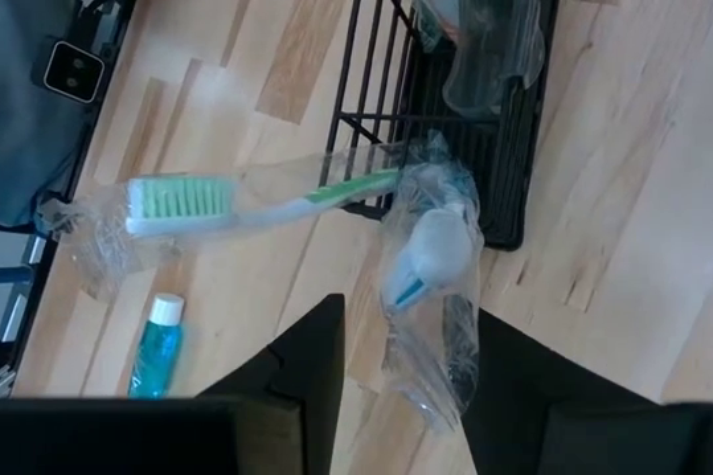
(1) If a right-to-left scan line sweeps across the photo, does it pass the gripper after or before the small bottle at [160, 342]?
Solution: before
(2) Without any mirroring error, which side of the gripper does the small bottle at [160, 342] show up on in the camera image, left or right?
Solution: left
